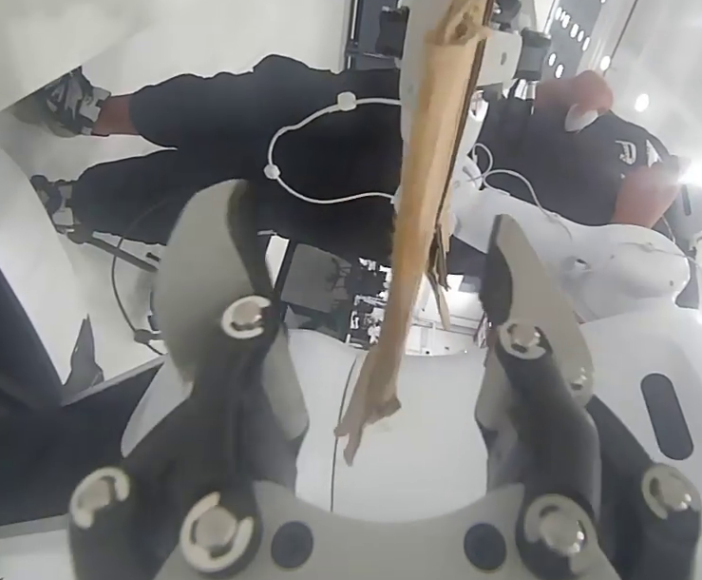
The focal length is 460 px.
From where the picture was taken, the point at (701, 206) is about 94.1 centimeters away.
The point at (168, 294) is at a depth of 10.4 centimeters.
The additional distance from the camera to the point at (235, 305), beyond the point at (162, 468), is 2.5 centimeters.
From the viewpoint of this photo, the point at (328, 475) is 38.1 centimeters away.
Looking at the point at (616, 537) and the point at (616, 311), the one further back is the point at (616, 311).
